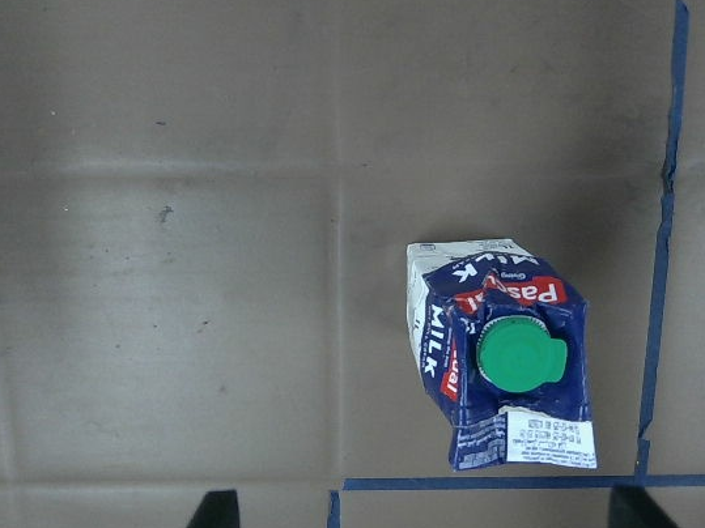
How far away from the viewer does pixel (332, 417) sit? Answer in a sentence. The depth is 0.452m.
Does the gap between the lens and pixel (612, 177) exceed 0.8m? nope
how far pixel (419, 37) from pixel (612, 177)
Answer in a sentence. It comes to 0.164m.
How far is pixel (437, 80) from me, looking through this camera? Answer in a sentence. It's about 0.412m away.
